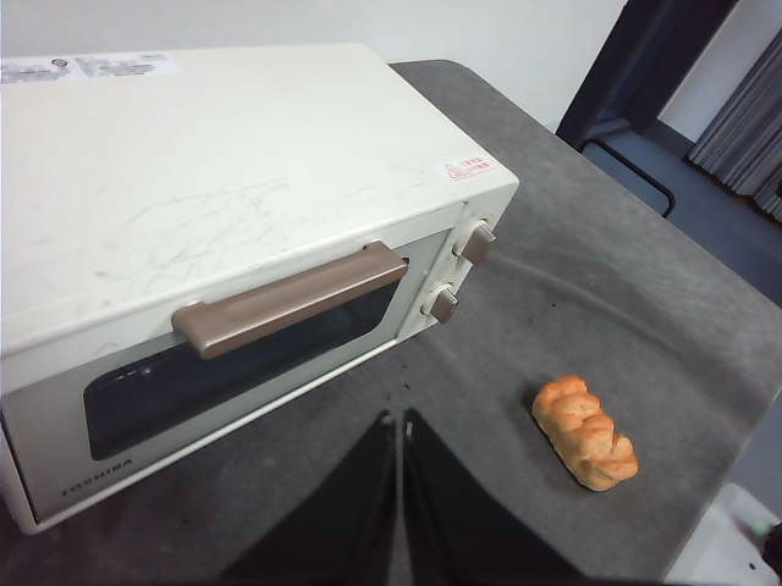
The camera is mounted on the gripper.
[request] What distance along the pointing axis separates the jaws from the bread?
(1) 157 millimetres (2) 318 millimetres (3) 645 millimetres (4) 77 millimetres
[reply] 2
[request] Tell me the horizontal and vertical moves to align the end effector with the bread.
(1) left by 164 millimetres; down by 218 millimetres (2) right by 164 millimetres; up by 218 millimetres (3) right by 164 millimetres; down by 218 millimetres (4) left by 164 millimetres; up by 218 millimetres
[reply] 3
